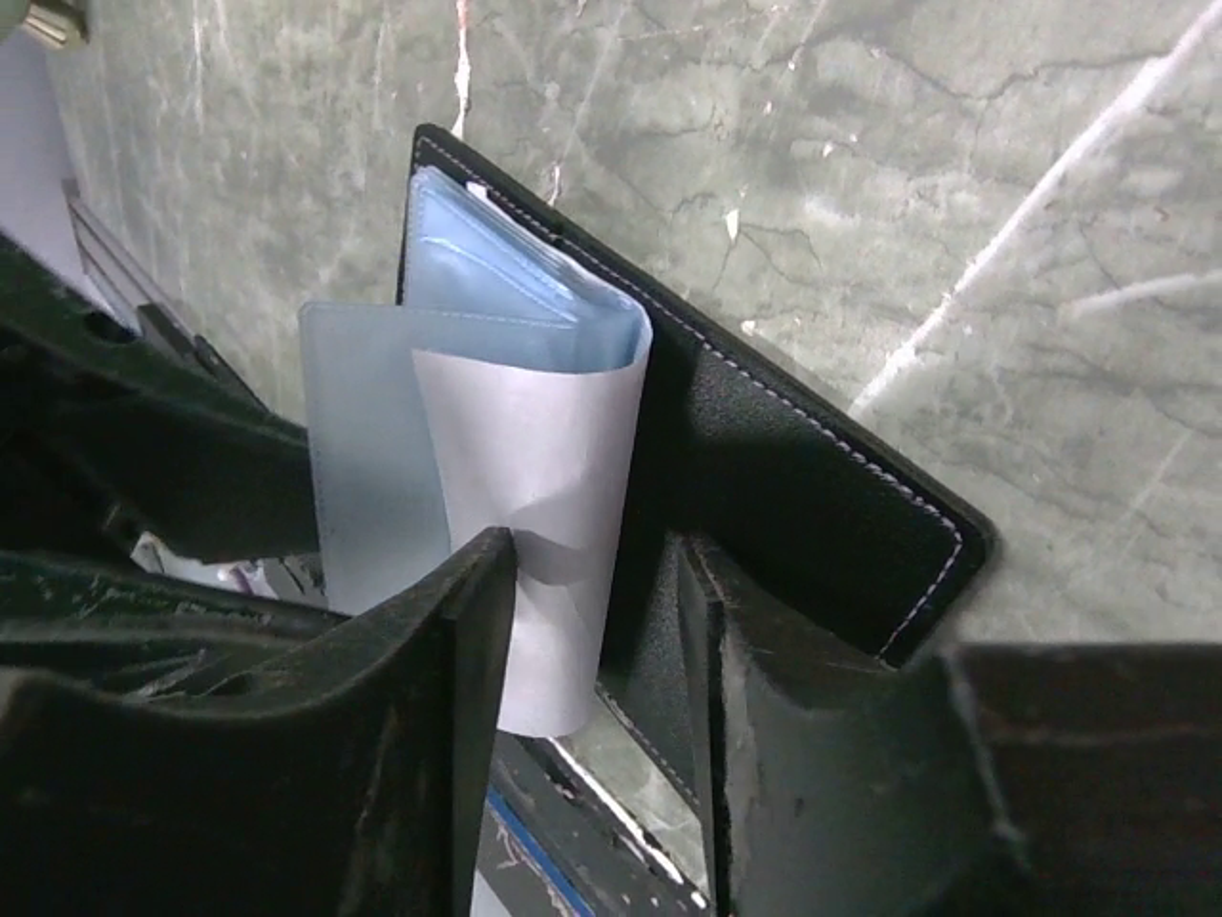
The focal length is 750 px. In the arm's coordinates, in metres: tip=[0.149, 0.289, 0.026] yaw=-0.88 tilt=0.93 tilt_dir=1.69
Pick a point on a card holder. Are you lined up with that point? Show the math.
Card holder: at (749, 463)
Going straight down, the gripper lands at: (609, 538)
Offset right in the image ≈ 0.022 m
Offset up in the image ≈ 0.018 m
Image right, in the arm's axes = (cos(yaw), sin(yaw)) = (cos(-0.88), sin(-0.88)) = (0.637, -0.771)
Image up, in the arm's axes = (-sin(yaw), cos(yaw)) = (0.771, 0.637)
Move = offset right × image right + offset up × image up = 0.022 × (0.637, -0.771) + 0.018 × (0.771, 0.637) = (0.028, -0.005) m
New position = tip + move = (0.149, 0.289) + (0.028, -0.005) = (0.177, 0.284) m
Length of the move = √(0.028² + (-0.005)²) = 0.028 m
Lined up (within 0.02 m)? 0.028 ≥ 0.02, so no
